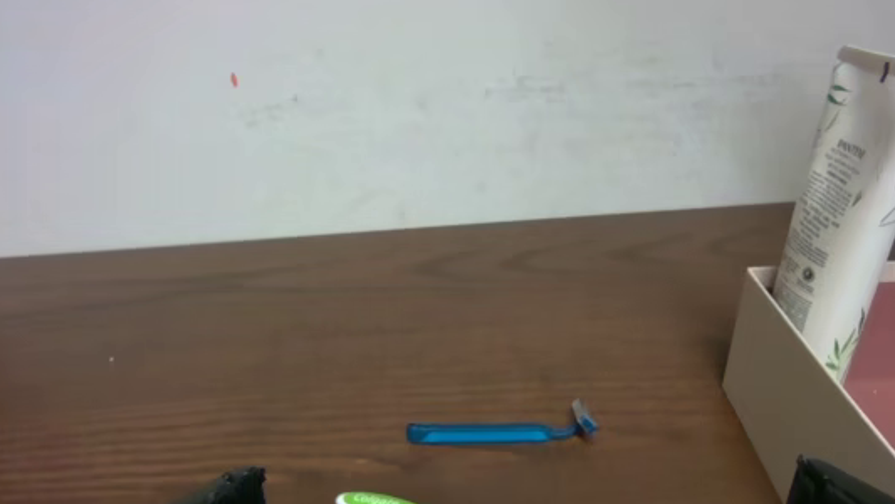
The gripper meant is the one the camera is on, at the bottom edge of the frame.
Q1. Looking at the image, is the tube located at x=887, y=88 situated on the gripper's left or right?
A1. right

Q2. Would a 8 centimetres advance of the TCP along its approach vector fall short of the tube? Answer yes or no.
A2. yes

